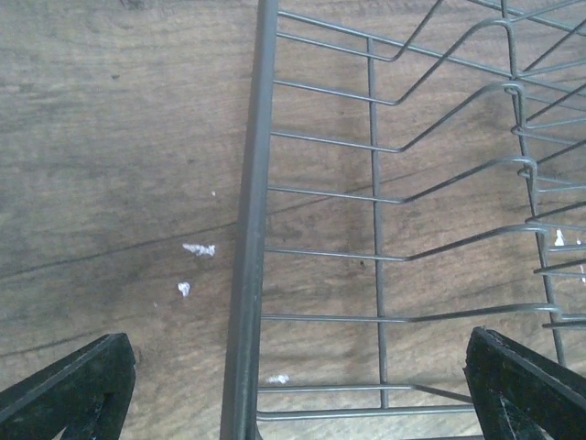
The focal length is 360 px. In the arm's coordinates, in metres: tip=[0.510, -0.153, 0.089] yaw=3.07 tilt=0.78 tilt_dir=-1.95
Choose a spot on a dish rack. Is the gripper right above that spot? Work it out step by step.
Dish rack: at (548, 107)
Spot straight below the gripper: (251, 346)
Offset right in the picture ≈ 0.219 m
Offset up in the picture ≈ 0.166 m
Picture right, in the arm's axes = (cos(yaw), sin(yaw)) = (cos(3.07), sin(3.07)) = (-0.997, 0.072)
Picture up, in the arm's axes = (-sin(yaw), cos(yaw)) = (-0.072, -0.997)
Move = offset right × picture right + offset up × picture up = 0.219 × (-0.997, 0.072) + 0.166 × (-0.072, -0.997) = (-0.230, -0.150) m
New position = tip + move = (0.510, -0.153) + (-0.230, -0.150) = (0.280, -0.303) m
Distance to move = √((-0.230)² + (-0.150)²) = 0.275 m
Lined up (within 0.02 m)? 0.275 ≥ 0.02, so no
